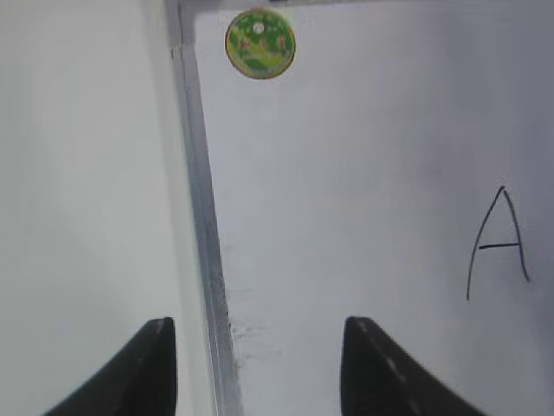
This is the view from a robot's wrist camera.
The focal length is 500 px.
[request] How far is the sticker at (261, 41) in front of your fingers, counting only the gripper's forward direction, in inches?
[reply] Close to 12.1 in.
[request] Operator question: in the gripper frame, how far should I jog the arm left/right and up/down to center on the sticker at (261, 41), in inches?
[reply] Go 0.1 in to the right and 2.6 in up.
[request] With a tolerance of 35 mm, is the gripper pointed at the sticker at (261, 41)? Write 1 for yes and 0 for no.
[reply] 0
